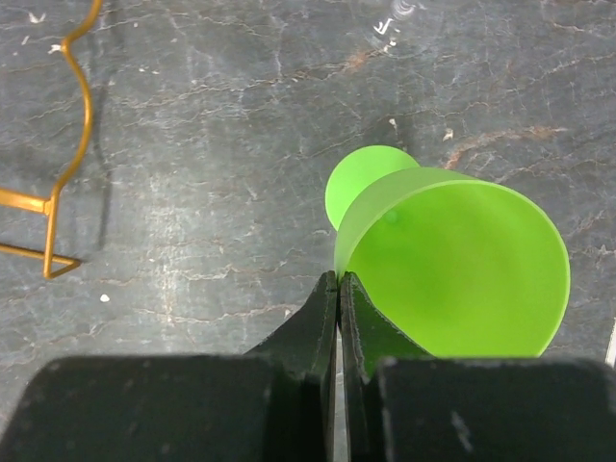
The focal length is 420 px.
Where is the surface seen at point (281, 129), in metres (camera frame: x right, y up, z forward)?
(-0.021, 0.082, 0.341)

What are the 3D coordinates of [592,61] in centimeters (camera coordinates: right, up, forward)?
(23.3, 14.0, 32.0)

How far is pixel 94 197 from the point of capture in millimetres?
357

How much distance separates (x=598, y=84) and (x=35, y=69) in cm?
45.1

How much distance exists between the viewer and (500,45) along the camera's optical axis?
0.321 meters

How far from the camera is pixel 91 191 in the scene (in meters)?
0.356

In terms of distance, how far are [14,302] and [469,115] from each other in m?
0.418

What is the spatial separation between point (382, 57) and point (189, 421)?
339 millimetres

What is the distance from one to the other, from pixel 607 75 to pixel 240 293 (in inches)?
14.17

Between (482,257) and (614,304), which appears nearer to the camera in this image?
(482,257)

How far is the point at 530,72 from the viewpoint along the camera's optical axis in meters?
0.324

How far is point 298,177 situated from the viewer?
348 millimetres

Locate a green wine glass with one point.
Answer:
(457, 260)

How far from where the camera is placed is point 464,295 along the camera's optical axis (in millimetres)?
173

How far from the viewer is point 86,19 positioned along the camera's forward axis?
32.7 cm

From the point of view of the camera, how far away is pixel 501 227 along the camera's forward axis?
0.525ft

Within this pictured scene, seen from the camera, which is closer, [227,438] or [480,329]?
[227,438]
